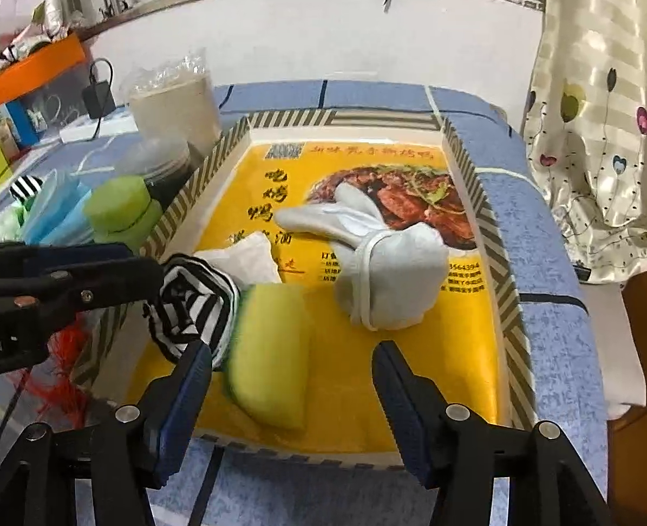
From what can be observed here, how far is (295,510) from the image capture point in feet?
0.403

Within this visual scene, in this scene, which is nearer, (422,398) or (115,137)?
(422,398)

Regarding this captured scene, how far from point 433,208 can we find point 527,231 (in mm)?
83

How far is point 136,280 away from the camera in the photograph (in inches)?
4.72

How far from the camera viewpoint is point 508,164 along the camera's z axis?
1.019 ft

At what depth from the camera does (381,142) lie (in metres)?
0.342

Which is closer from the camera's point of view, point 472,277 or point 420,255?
point 420,255

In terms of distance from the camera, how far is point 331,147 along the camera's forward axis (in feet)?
1.117

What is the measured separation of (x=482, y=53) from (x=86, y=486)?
0.750 m

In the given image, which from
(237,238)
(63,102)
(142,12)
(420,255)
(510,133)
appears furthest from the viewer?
(63,102)

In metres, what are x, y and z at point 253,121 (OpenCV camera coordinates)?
(-0.078, -0.164, 0.354)

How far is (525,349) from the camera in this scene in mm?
137

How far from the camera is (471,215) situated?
24.2cm

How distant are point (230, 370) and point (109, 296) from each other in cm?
5.7

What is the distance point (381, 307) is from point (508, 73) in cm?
59.4

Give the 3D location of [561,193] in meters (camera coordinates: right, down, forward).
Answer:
(0.496, -0.141, 0.546)

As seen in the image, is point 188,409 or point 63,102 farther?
point 63,102

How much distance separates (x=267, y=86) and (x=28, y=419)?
0.554 meters

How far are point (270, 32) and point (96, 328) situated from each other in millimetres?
600

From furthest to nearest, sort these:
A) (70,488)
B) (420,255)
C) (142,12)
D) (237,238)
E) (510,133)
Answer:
1. (142,12)
2. (510,133)
3. (237,238)
4. (420,255)
5. (70,488)

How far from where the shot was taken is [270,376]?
0.400ft

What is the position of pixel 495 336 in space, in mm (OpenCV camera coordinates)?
(100, 42, 171)

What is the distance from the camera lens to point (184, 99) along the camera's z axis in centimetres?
25.2
